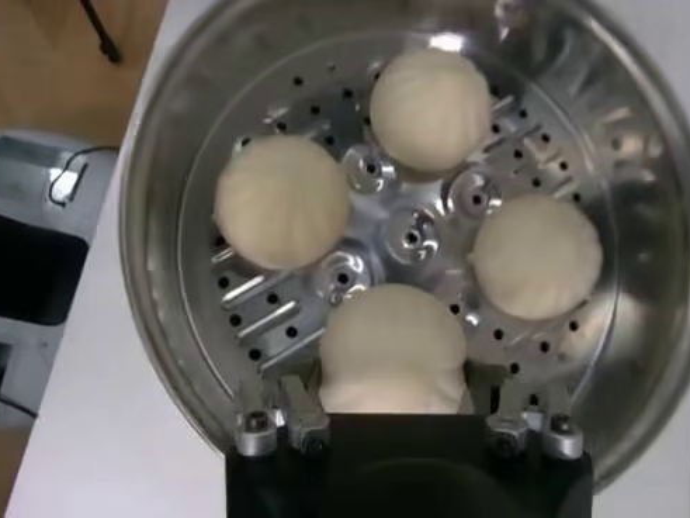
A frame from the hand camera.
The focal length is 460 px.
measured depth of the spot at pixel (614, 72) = 24.4 cm
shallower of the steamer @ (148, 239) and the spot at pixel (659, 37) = the steamer @ (148, 239)
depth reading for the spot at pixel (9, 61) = 127.2 cm
